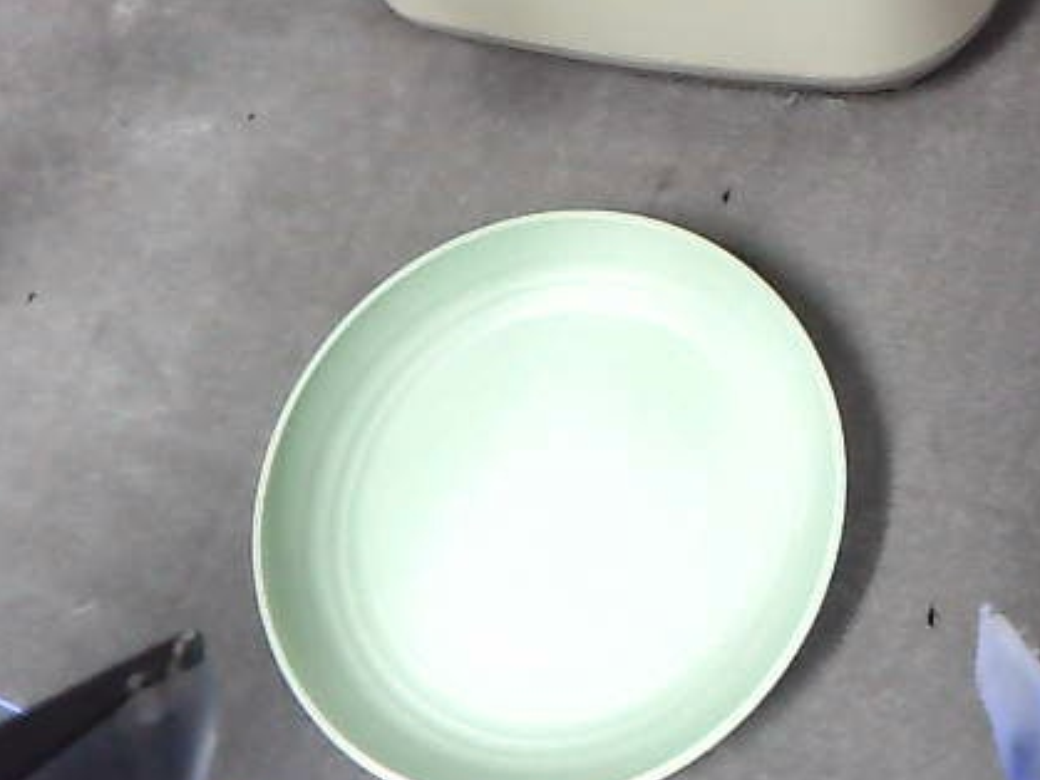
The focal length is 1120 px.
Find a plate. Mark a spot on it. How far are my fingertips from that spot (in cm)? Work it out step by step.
Where the fingertips would meet: at (606, 662), depth ≈ 13.4 cm
Plate: at (547, 525), depth ≈ 37.3 cm
Forward = object depth − fingertip depth = 37.3 − 13.4 = 23.9 cm
Right of the fingertips ≈ -2.0 cm
Down from the fingertips ≈ 0.1 cm
Distance = √(forward² + right² + down²) = √(23.9² + (-2.0)² + 0.1²) = 24.0 cm
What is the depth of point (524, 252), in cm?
39.2
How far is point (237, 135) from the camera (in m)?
0.475
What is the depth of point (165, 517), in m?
0.421
